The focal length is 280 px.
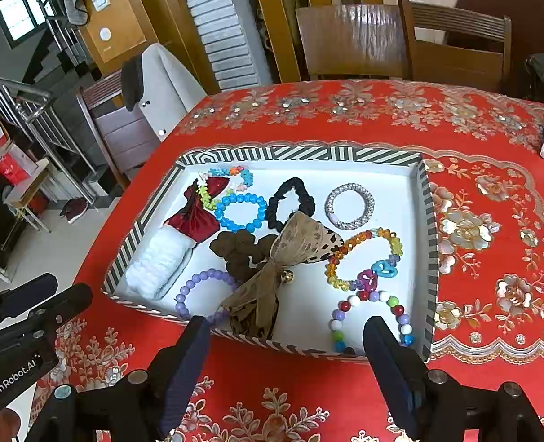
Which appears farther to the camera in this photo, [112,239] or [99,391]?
[112,239]

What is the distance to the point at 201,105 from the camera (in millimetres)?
602

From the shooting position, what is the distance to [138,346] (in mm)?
246

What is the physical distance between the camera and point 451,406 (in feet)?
0.175

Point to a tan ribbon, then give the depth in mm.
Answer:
(280, 264), 237 mm

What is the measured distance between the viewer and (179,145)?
493 mm

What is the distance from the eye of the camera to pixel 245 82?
1.059 m

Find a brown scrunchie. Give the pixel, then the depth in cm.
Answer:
[237,250], 26.6 cm

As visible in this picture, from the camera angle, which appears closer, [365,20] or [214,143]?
[214,143]

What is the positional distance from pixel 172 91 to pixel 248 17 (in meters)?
0.472

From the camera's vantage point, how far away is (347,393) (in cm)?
17.8

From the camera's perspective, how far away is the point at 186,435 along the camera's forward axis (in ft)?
0.587

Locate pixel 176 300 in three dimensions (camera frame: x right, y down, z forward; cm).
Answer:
(-9.9, 8.0, 26.6)

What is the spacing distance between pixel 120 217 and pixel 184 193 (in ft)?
0.428

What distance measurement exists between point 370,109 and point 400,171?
18.0 cm

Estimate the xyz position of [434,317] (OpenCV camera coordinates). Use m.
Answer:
(0.116, 0.066, 0.164)

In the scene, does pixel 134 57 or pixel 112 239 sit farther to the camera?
pixel 134 57

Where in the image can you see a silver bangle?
(350, 205)

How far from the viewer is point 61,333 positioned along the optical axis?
0.926 ft

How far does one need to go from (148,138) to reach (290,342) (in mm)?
917

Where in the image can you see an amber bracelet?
[363,257]
